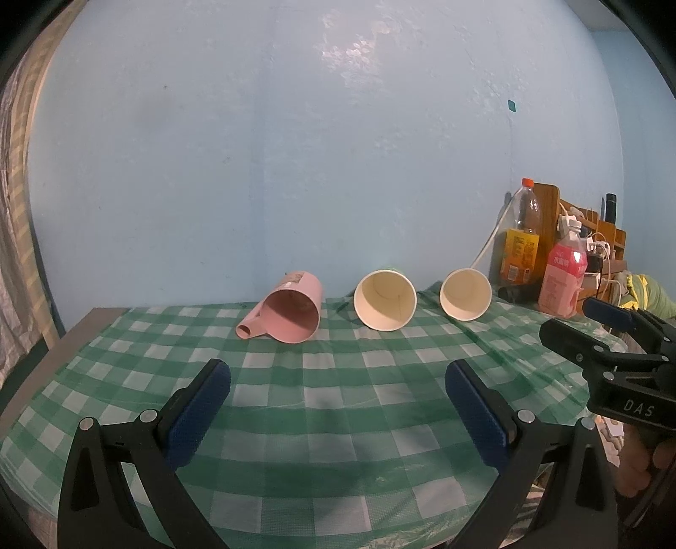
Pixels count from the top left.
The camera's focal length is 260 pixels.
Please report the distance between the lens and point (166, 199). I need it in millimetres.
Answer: 331 millimeters
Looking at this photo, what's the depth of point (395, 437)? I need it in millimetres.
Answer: 182 millimeters
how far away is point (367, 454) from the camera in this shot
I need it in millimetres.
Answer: 167 millimeters
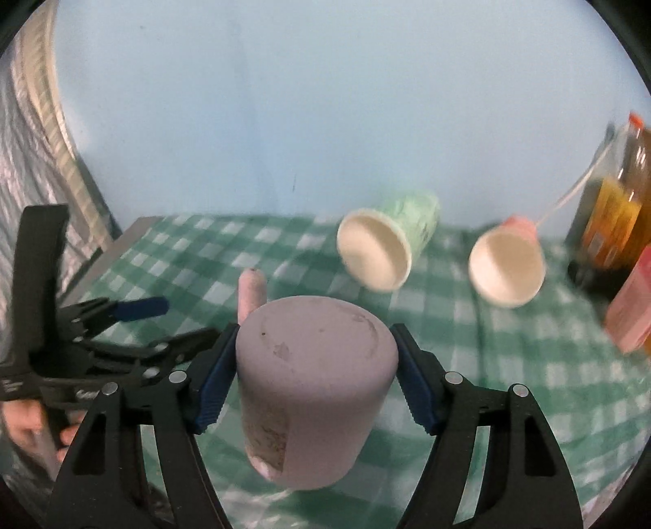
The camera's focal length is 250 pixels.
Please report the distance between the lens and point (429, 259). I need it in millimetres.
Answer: 281 millimeters
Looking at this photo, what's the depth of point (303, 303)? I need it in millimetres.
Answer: 114 millimeters
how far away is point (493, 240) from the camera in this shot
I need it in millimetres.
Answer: 216 millimeters
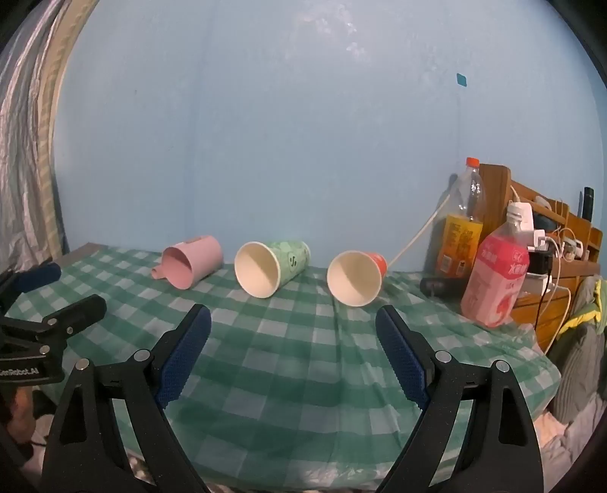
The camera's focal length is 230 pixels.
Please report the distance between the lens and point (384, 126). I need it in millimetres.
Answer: 381 millimeters
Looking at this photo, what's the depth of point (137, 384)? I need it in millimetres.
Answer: 51 millimeters
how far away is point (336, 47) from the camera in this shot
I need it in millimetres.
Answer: 330 millimeters
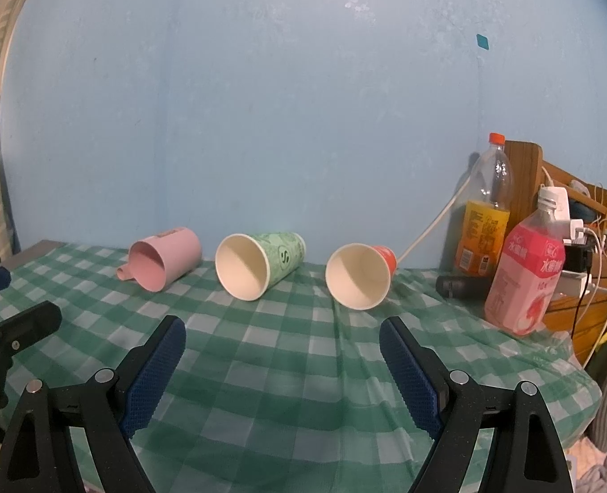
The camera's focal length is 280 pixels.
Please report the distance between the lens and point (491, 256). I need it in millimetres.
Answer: 381 millimeters
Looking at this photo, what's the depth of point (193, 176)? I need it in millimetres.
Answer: 414 millimeters
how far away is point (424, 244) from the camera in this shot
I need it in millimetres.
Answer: 469 millimeters
